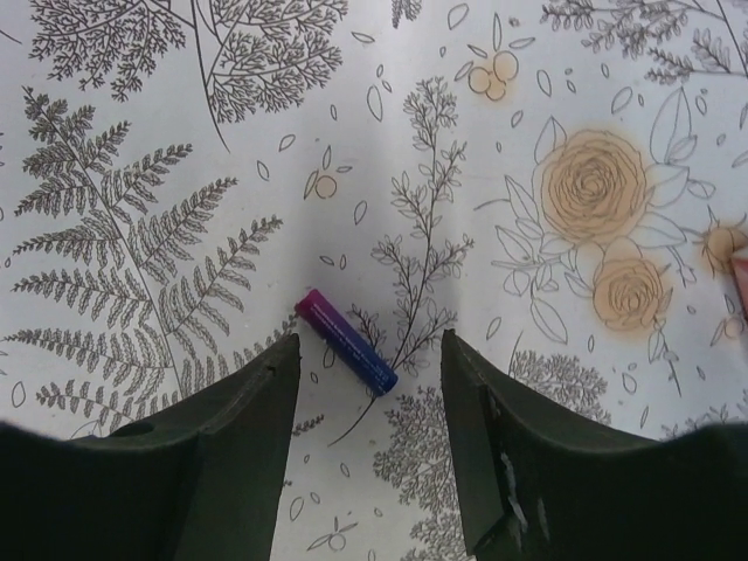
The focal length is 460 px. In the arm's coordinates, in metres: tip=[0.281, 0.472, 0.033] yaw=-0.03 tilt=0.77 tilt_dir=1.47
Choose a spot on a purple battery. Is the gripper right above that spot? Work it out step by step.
Purple battery: at (357, 353)
Going straight down, the gripper lands at: (369, 340)
Error right in the image ≈ -0.004 m
Error up in the image ≈ -0.004 m
Image right, in the arm's axes = (cos(yaw), sin(yaw)) = (cos(-0.03), sin(-0.03)) = (1.000, -0.030)
Image up, in the arm's axes = (-sin(yaw), cos(yaw)) = (0.030, 1.000)
Move = error right × image right + error up × image up = -0.004 × (1.000, -0.030) + (-0.004) × (0.030, 1.000) = (-0.004, -0.004) m
Target = tip + move = (0.281, 0.472) + (-0.004, -0.004) = (0.277, 0.468) m
Length of the move = √((-0.004)² + (-0.004)²) = 0.006 m
Lined up (within 0.02 m)? 0.006 < 0.02, so yes
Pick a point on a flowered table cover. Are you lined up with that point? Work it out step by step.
Flowered table cover: at (516, 174)
Going straight down, the gripper lands at: (369, 340)
Error right in the image ≈ 0.051 m
Error up in the image ≈ 0.057 m
Image right, in the arm's axes = (cos(yaw), sin(yaw)) = (cos(-0.03), sin(-0.03)) = (1.000, -0.030)
Image up, in the arm's axes = (-sin(yaw), cos(yaw)) = (0.030, 1.000)
Move = error right × image right + error up × image up = 0.051 × (1.000, -0.030) + 0.057 × (0.030, 1.000) = (0.053, 0.055) m
Target = tip + move = (0.281, 0.472) + (0.053, 0.055) = (0.334, 0.527) m
Length of the move = √(0.053² + 0.055²) = 0.076 m
Lined up (within 0.02 m)? 0.076 ≥ 0.02, so no
